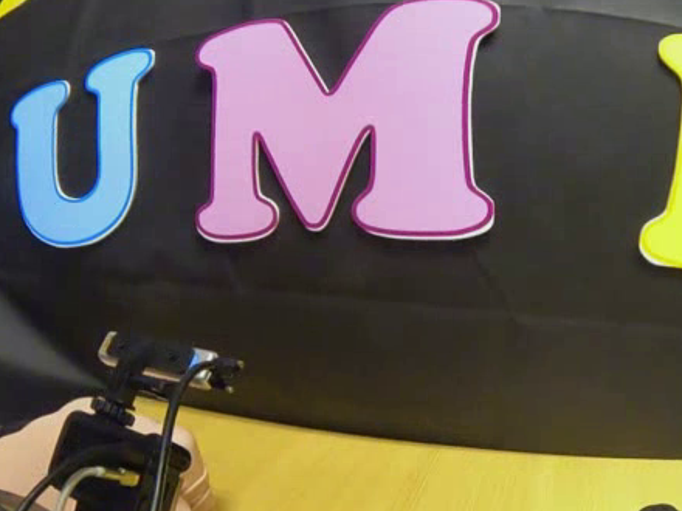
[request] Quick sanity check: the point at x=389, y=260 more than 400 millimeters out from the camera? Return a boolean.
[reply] true
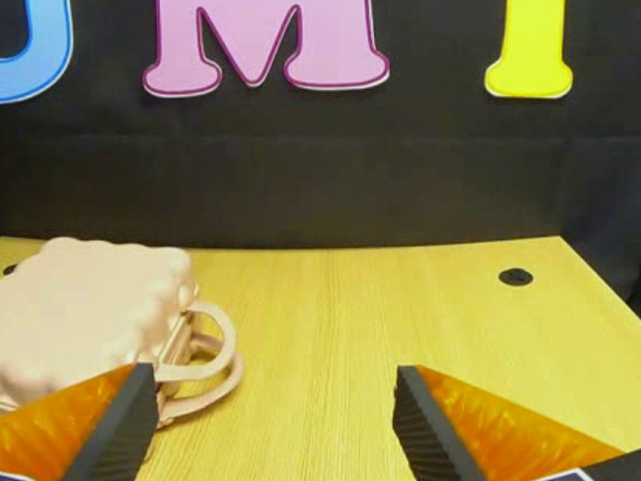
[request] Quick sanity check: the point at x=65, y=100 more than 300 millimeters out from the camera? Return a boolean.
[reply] true
